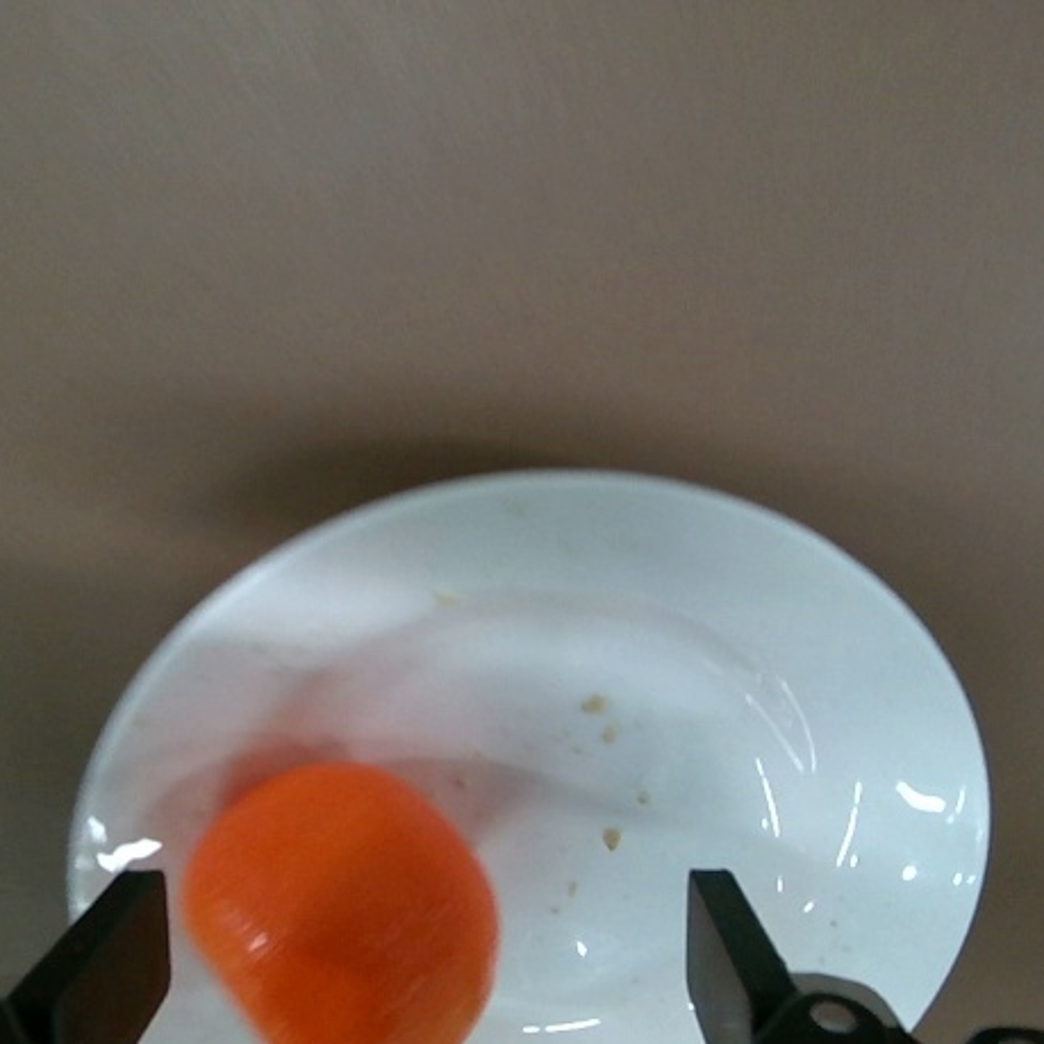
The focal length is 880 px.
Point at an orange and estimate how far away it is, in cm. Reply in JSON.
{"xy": [342, 924], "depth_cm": 18.7}
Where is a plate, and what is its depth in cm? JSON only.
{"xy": [660, 615], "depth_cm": 21.8}
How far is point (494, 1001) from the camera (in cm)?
26.2
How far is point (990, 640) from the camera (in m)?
0.24
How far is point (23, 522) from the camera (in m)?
0.21
